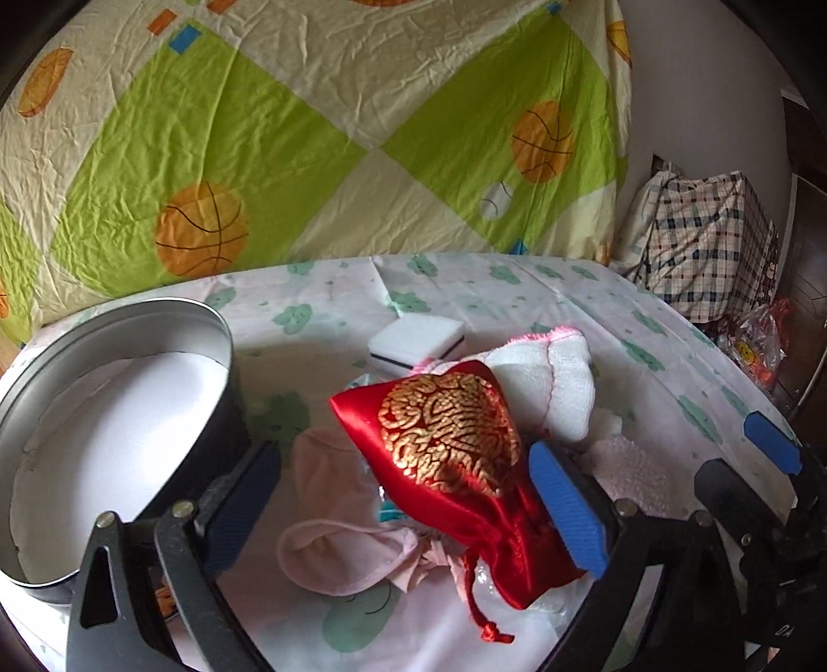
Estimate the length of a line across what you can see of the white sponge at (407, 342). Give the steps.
Physical span ≈ 7.5 cm
Edges: (371, 357), (460, 321)
Span in the image = √((460 − 371)² + (357 − 321)²) = 96 px
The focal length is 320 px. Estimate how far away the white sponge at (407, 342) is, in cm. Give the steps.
Depth = focal length × physical span / span in the image = 320 × 7.5 / 96 = 25.0 cm
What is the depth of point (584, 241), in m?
0.525
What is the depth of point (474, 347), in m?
0.283
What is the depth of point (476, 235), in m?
0.493
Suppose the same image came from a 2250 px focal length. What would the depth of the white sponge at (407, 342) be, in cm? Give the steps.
Depth = focal length × physical span / span in the image = 2250 × 7.5 / 96 = 175.8 cm
